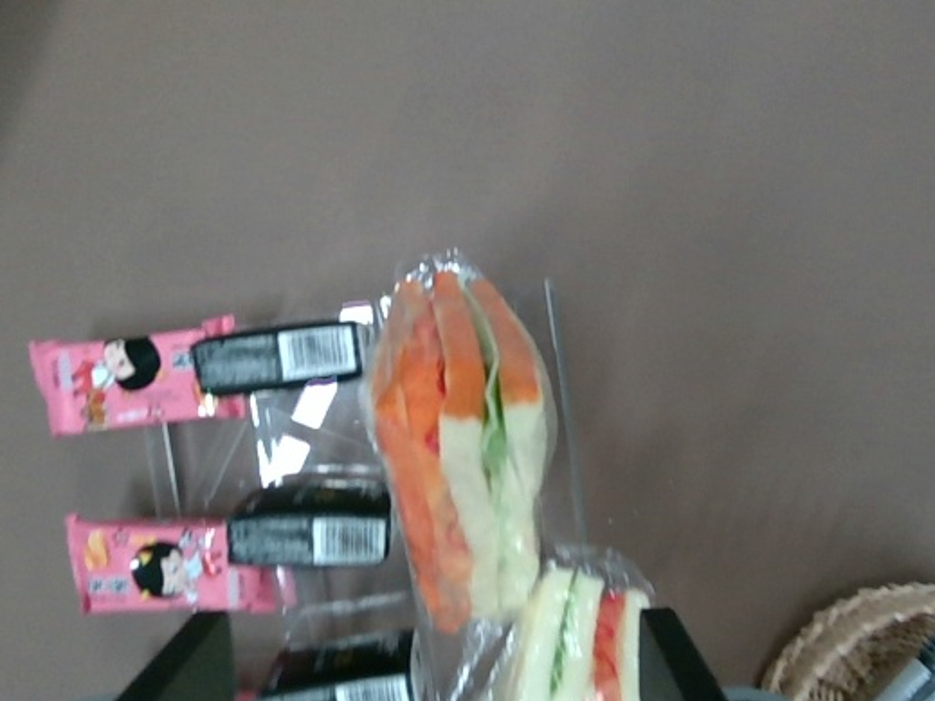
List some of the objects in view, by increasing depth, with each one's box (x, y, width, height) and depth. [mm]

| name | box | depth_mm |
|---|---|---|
| wrapped sandwich | [369, 263, 186, 370] | 198 |
| black snack package | [191, 323, 171, 73] | 305 |
| black snack package | [227, 474, 164, 94] | 308 |
| pink snack package | [29, 315, 218, 121] | 379 |
| pink snack package | [67, 514, 228, 99] | 383 |
| clear plastic package | [146, 303, 263, 301] | 445 |

